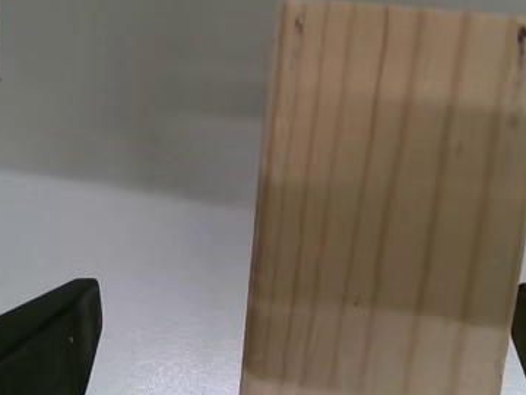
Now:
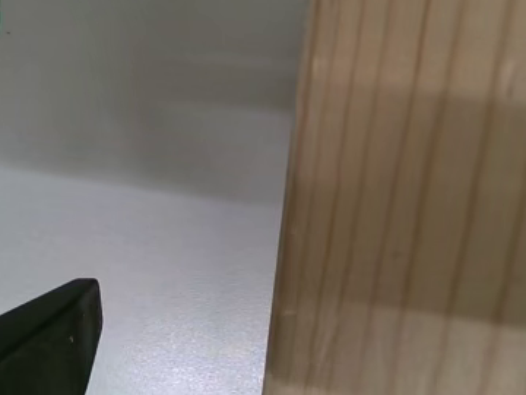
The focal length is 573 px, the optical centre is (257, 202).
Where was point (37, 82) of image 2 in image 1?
[28, 126]
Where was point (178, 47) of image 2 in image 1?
[163, 91]
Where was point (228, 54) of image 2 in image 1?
[211, 98]
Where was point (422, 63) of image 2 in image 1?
[377, 124]
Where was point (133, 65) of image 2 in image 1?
[120, 108]
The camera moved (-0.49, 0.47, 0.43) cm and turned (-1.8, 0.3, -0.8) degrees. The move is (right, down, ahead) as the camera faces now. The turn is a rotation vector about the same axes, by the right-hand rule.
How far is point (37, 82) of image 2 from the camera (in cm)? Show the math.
Match in image 1: (28, 126)
Lens distortion: small
Corrected for the turn = (28, 126) rotated by (1.8, -0.3, 0.8) degrees = (25, 104)
Shift in y = 104 - 82 = 22 px
Pixels from centre = 104 - 202 = -98 px
Depth = (focal length · move down - pixels from centre · move ahead) / shift = (573 · 0.47 - (-98) · 0.43) / 22 = (269.31 - (-42.14)) / 22 = 311.45 / 22 = 14.2 cm
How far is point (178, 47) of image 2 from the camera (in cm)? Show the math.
Match in image 1: (163, 91)
Lens distortion: small
Corrected for the turn = (163, 91) rotated by (1.8, -0.3, 0.8) degrees = (161, 71)
Shift in y = 71 - 47 = 24 px
Pixels from centre = 71 - 202 = -131 px
Depth = (focal length · move down - pixels from centre · move ahead) / shift = (573 · 0.47 - (-131) · 0.43) / 24 = (269.31 - (-56.33)) / 24 = 325.64 / 24 = 13.6 cm
